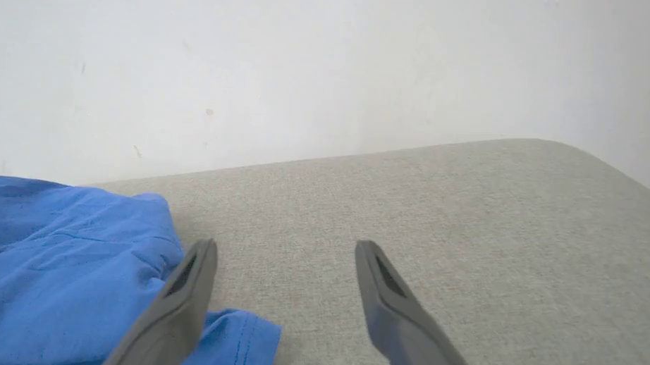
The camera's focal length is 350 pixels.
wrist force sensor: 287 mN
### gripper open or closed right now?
The gripper is open.

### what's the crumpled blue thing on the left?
a piece of cloth, maybe clothing

### Distance from camera to pixel [491, 346]: does it exceed 0.09 meters? Reply YES or NO.
YES

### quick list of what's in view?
blue fabric, greyish-beige surface, pale wall, gripper fingers

### Can you tell how far the blue stitched leg hem at [233, 354] is from the camera? Use m. Answer in a sentence.
The blue stitched leg hem at [233, 354] appears at a camera distance of 0.166 meters.

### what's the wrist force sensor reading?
The wrist force sensor reads 287 mN.

### Work out how far pixel [302, 42] is from the camera's viewpoint. Use m. Answer in a sentence.
The scene depth at pixel [302, 42] is 0.457 meters.

### Can you tell if pixel [69, 267] is closer to the camera than pixel [526, 301]? Reply YES or NO.
YES

